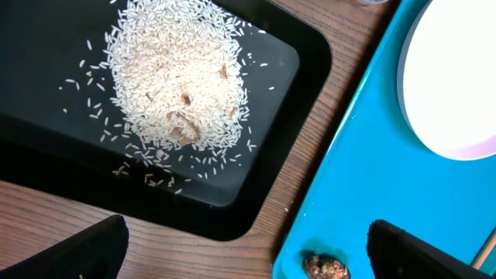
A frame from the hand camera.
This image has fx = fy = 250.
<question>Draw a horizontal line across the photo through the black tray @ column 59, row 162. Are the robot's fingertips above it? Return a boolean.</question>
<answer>False</answer>
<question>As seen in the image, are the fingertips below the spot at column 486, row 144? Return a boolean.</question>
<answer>True</answer>
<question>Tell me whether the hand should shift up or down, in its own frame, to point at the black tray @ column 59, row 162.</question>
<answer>Down</answer>
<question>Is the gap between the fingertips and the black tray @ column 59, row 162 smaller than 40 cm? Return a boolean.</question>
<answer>True</answer>
